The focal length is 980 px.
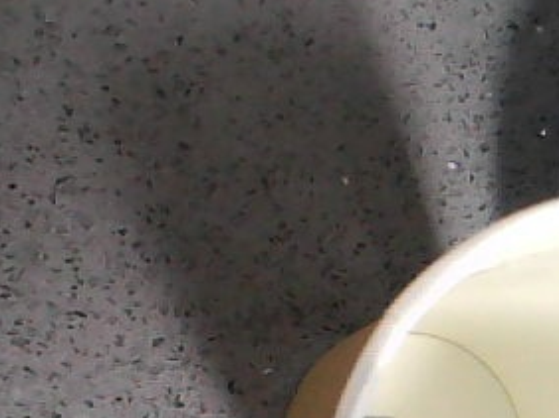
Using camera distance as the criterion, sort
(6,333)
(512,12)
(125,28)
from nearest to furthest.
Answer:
(6,333) → (125,28) → (512,12)

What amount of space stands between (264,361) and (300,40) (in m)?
0.08

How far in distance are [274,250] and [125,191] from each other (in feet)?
0.12

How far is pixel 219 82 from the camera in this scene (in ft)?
0.80

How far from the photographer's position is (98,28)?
24.1cm

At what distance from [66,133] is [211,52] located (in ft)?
0.13

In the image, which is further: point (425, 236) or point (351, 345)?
point (425, 236)

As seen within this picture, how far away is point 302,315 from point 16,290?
6.6 cm

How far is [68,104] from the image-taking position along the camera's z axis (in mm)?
235

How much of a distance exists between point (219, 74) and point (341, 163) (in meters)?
0.04

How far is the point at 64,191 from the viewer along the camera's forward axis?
0.757 ft

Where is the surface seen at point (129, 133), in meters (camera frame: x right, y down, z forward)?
(-0.036, -0.018, 0.237)

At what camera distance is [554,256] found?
0.14 metres

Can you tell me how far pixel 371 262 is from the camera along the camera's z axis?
9.53 inches

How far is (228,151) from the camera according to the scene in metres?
0.24

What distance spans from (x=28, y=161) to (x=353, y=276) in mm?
81

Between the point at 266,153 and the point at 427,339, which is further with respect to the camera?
the point at 266,153

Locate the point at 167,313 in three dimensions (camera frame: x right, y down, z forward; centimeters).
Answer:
(-2.6, 2.5, 23.0)

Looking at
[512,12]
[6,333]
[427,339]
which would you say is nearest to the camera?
[427,339]

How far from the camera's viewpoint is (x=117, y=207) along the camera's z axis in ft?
0.76

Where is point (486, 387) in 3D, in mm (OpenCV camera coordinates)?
(42, 36, 195)

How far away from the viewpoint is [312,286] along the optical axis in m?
0.24

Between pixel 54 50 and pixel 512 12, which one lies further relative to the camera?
pixel 512 12
